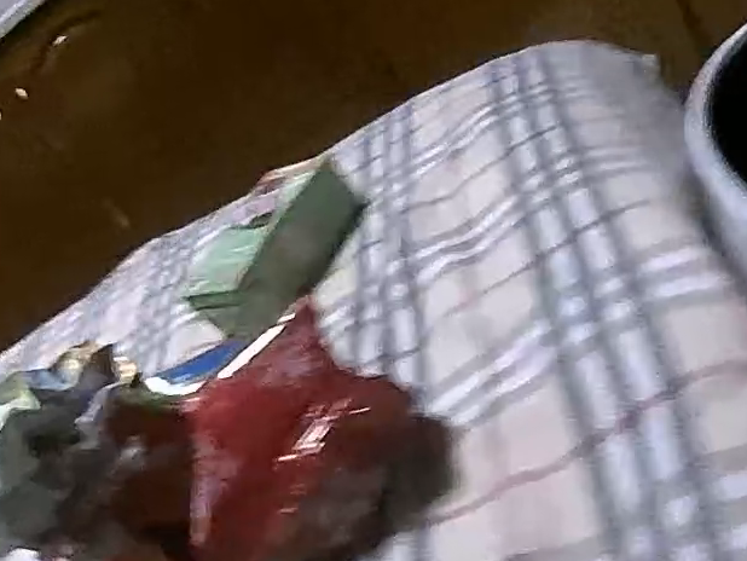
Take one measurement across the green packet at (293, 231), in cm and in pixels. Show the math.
Actual span: about 9.2 cm
Endpoints: (204, 321), (347, 178)
Span in the image = sqrt((347 - 204)^2 + (321 - 178)^2) = 202 px
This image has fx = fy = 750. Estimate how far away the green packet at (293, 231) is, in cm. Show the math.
Depth = focal length * actual span / span in the image = 750 * 9.2 / 202 = 34.2 cm
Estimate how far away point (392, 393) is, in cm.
20.7
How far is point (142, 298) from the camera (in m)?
0.422
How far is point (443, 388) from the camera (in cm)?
22.4
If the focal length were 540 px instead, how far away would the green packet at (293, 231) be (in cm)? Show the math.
Depth = focal length * actual span / span in the image = 540 * 9.2 / 202 = 24.6 cm
